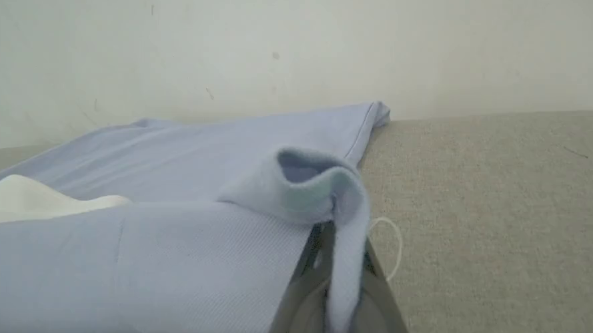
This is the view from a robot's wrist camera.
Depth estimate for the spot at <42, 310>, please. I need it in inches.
It's roughly 6.7 in from the lens.
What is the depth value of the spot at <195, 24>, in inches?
Roughly 18.6 in from the viewpoint.
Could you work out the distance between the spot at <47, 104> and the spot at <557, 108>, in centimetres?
The distance is about 84.4 cm.
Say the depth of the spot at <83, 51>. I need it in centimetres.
55.0 cm from the camera.
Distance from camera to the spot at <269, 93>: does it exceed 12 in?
yes
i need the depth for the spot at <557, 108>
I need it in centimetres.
Roughly 41.0 cm from the viewpoint.
